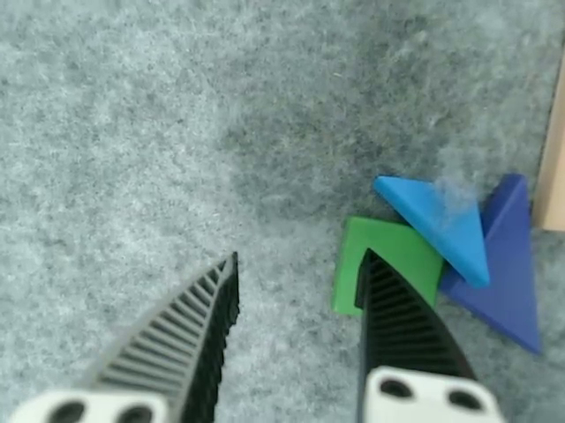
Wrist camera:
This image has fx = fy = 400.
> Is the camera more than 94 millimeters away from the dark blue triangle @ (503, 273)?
Yes
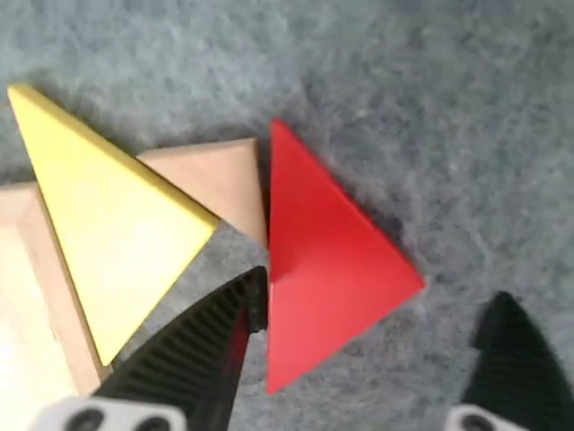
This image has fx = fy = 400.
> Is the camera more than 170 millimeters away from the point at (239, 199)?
No
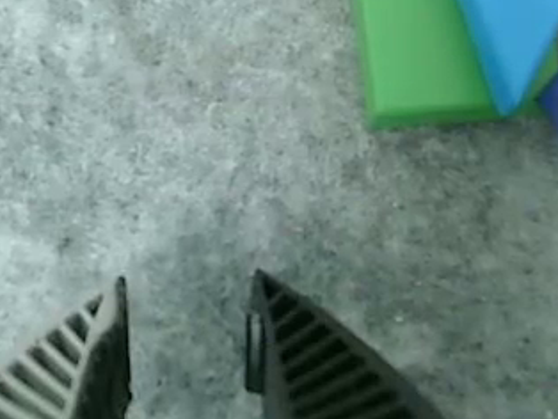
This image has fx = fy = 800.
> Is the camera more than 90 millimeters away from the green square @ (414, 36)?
Yes
